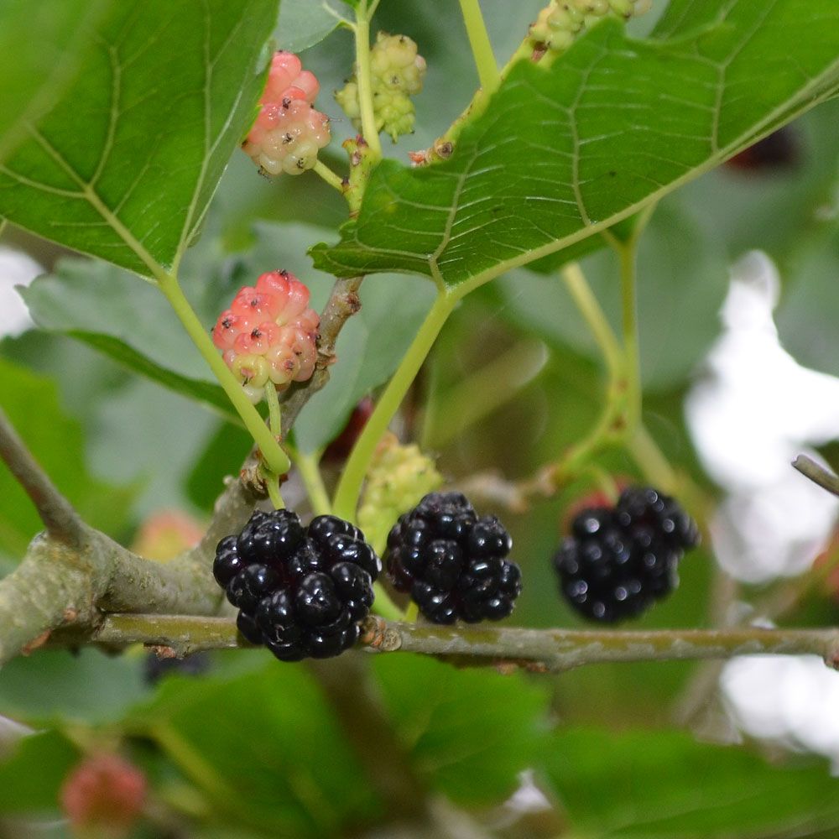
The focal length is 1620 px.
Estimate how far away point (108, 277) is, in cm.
22.4
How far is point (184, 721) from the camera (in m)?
0.22
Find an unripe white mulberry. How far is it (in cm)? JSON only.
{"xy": [269, 333], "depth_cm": 15.5}
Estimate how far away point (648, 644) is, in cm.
16.6
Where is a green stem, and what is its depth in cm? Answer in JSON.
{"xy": [388, 407], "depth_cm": 15.9}
